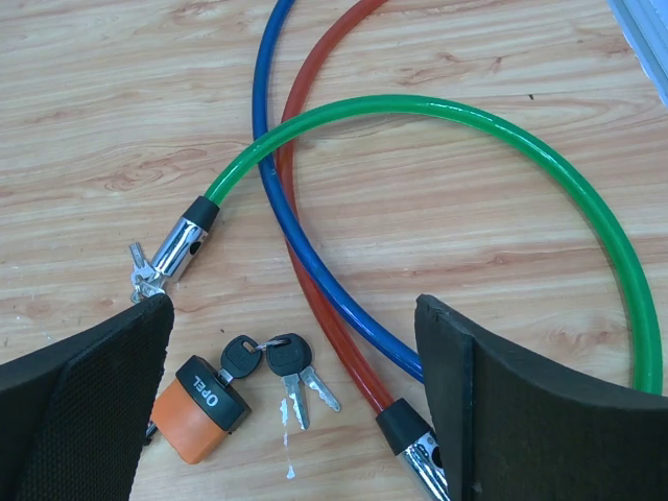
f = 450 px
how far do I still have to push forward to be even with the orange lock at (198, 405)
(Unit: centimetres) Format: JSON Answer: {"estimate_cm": 1.1}
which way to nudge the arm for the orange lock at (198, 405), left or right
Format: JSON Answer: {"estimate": "left"}
